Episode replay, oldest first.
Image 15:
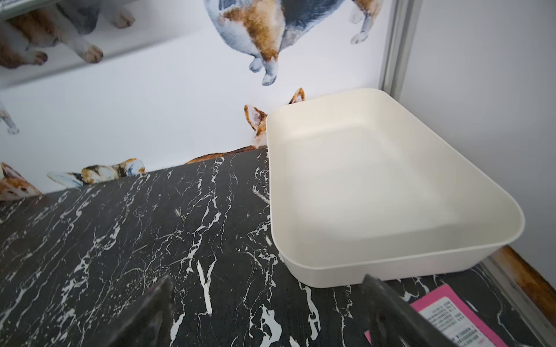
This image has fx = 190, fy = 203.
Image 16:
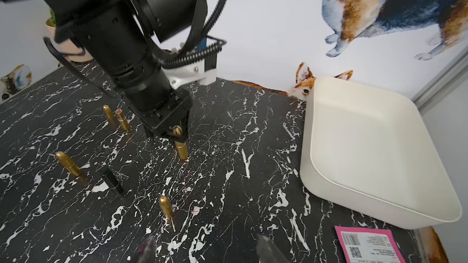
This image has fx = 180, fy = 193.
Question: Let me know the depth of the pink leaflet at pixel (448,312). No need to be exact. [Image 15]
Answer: The distance between the camera and the pink leaflet at pixel (448,312) comes out to 198 millimetres.

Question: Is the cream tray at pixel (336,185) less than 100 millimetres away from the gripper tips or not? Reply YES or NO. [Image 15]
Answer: NO

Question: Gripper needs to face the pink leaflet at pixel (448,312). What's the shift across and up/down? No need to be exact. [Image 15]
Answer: Before approaching the pink leaflet at pixel (448,312), the arm must first move 182 millimetres to the right and 118 millimetres down.

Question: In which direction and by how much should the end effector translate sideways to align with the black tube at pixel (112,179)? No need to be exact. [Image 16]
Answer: I need to move sideways to line up with the black tube at pixel (112,179), and the move is 189 millimetres to the left.

